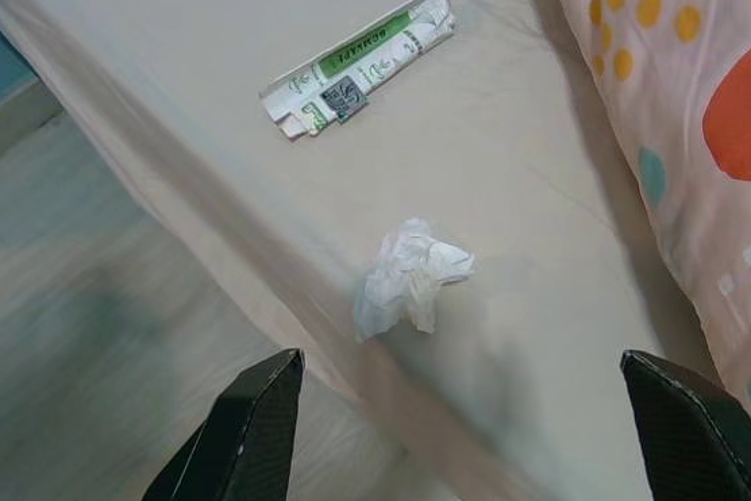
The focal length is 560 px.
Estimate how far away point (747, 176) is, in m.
0.214
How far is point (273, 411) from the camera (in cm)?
9.1
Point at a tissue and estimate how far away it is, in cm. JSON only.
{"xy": [409, 277], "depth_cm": 30.6}
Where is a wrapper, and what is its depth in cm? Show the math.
Position in the image: (362, 62)
Opposite edges: (273, 122), (453, 15)
Size in pixels = sqrt((453 - 273)^2 + (122 - 15)^2) = 209 px
True size ≈ 14.6 cm
Depth = focal length * true size / size in pixels = 560 * 14.6 / 209 = 39.1 cm
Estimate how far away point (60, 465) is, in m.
0.806
